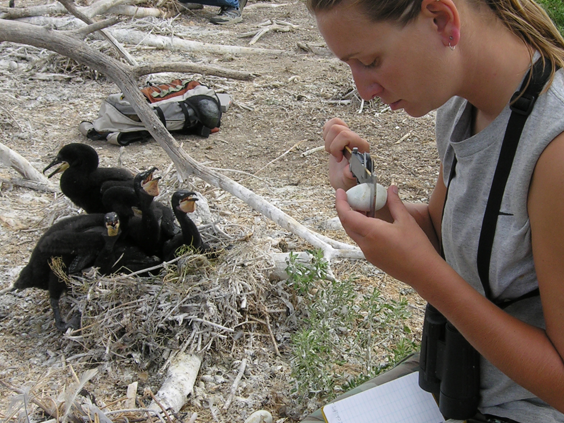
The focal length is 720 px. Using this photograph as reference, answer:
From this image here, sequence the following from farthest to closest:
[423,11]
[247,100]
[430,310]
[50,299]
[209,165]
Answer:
[247,100], [209,165], [50,299], [430,310], [423,11]

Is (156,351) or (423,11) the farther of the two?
(156,351)

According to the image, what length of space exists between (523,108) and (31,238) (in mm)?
3550

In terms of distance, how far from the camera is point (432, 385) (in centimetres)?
207

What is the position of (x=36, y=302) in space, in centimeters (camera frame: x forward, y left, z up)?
(382, 127, -48)

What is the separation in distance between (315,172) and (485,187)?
11.4 feet

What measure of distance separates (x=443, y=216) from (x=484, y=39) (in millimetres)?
542

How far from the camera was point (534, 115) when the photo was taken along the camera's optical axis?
5.38ft

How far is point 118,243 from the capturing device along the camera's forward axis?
3654 millimetres

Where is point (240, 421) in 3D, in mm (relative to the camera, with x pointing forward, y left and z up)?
(2946, 166, -860)

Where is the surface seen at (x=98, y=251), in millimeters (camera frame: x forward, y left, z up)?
(3558, 879, -198)

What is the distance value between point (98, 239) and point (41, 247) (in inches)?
10.2

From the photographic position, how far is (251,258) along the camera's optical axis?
3.70 meters

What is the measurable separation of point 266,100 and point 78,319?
3845 mm

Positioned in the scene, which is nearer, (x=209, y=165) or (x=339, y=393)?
(x=339, y=393)

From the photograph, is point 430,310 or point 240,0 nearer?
point 430,310

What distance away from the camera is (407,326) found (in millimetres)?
3404

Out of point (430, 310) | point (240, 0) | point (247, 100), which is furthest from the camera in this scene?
point (240, 0)

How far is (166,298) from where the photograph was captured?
3.37m

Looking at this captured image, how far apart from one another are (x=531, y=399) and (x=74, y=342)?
2188mm

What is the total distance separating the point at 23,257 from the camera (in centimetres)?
429

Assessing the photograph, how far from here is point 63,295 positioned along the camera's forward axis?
3523 millimetres

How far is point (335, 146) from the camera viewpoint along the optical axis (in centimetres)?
209
